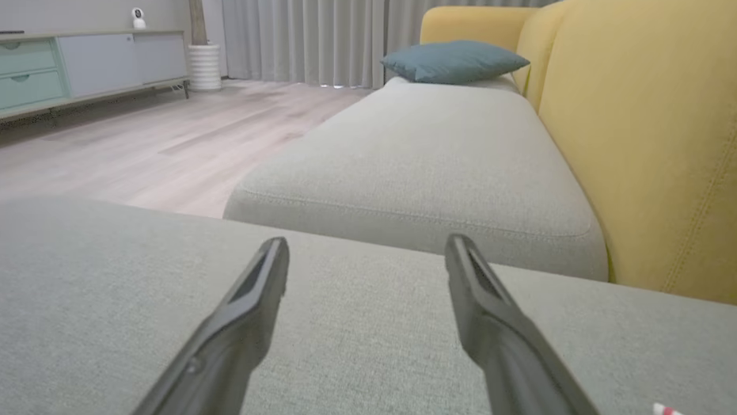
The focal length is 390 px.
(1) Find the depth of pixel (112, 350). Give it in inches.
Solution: 9 in
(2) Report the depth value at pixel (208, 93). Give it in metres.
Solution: 3.23 m
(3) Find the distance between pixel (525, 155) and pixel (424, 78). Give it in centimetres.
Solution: 90 cm
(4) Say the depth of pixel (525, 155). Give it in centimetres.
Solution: 69 cm
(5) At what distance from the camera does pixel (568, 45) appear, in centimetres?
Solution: 106 cm
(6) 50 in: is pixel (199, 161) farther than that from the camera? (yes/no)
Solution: yes
